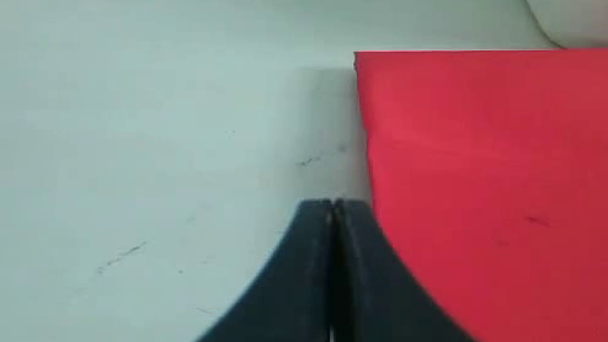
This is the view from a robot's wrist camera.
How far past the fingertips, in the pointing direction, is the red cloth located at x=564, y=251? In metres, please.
roughly 0.168 metres

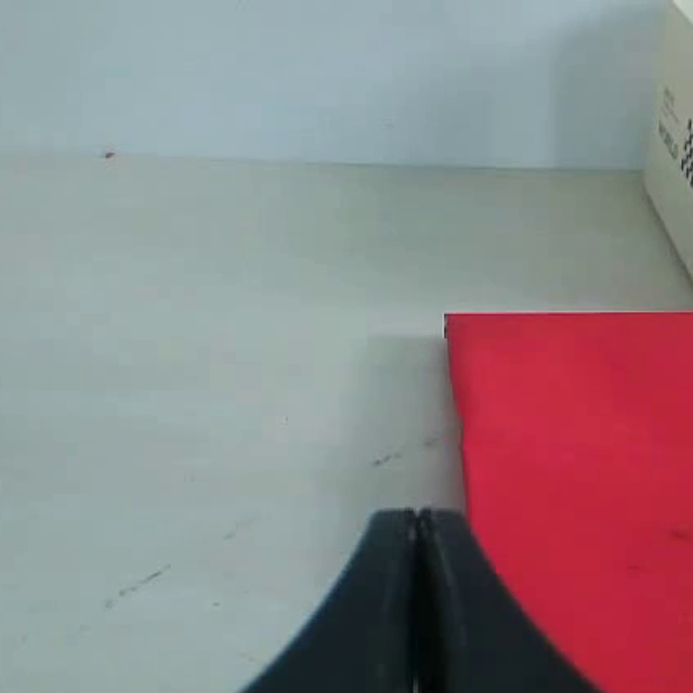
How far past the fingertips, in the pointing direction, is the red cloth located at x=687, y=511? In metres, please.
roughly 0.198 metres

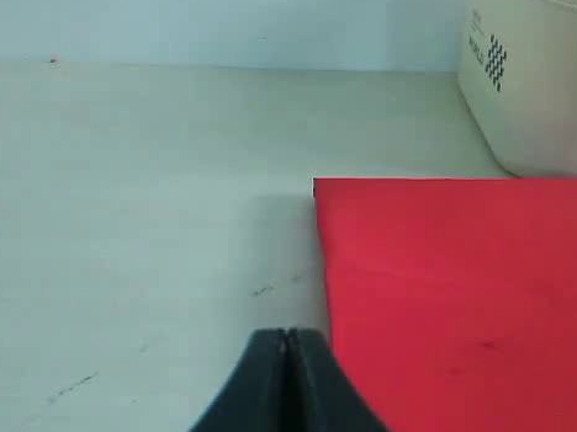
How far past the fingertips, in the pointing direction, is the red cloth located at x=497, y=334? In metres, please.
roughly 0.195 metres

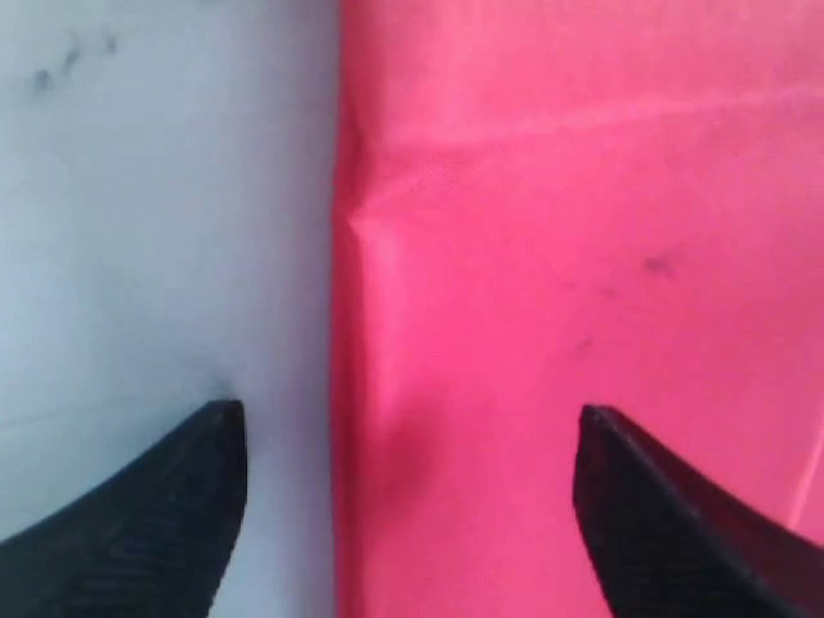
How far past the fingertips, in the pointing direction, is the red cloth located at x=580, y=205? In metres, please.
roughly 0.050 metres

